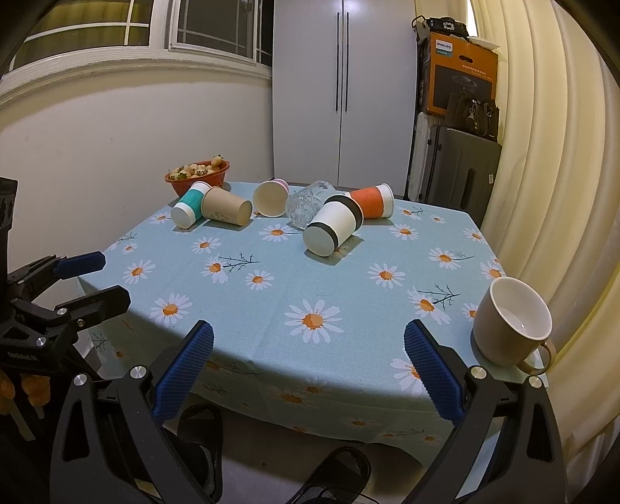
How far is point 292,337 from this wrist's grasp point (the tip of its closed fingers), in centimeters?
12.9

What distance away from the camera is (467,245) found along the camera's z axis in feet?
1.309

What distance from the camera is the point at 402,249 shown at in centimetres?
38.8

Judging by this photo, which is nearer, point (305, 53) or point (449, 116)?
point (449, 116)

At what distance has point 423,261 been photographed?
14.11 inches

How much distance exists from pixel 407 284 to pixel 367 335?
0.110m

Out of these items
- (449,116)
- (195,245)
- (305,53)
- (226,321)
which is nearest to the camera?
(226,321)

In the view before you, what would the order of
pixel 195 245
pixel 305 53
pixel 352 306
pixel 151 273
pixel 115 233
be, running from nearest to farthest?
pixel 352 306, pixel 151 273, pixel 195 245, pixel 115 233, pixel 305 53

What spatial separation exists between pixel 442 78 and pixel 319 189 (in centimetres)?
119.6

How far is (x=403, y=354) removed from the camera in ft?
0.736

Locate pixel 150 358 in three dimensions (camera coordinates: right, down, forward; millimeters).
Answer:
(-280, 178, 330)

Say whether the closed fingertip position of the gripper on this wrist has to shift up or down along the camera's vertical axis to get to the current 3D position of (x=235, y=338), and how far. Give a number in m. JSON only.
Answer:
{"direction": "down", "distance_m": 0.051}

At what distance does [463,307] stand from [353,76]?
61.99 inches

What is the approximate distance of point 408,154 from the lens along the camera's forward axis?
4.656 ft

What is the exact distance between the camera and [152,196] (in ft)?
2.481

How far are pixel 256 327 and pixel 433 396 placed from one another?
214 millimetres

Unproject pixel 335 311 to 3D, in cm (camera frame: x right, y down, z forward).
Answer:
(3.4, 6.3, 27.8)

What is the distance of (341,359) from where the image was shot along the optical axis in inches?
8.83

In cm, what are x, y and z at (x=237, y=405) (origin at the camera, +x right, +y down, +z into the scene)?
(-11.9, 25.2, 33.9)

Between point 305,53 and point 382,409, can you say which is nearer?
point 382,409

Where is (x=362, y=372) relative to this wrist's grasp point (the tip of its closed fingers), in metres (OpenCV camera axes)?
(0.053, 0.076, 0.081)

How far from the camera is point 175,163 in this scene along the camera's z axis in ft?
2.740

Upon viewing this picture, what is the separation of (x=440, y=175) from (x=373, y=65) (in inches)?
34.24

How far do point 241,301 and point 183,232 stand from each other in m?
0.243

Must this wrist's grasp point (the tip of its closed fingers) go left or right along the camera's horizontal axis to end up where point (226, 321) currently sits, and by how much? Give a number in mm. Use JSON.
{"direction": "left", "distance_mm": 95}

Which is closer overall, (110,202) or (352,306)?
(352,306)

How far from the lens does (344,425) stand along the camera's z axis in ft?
0.864
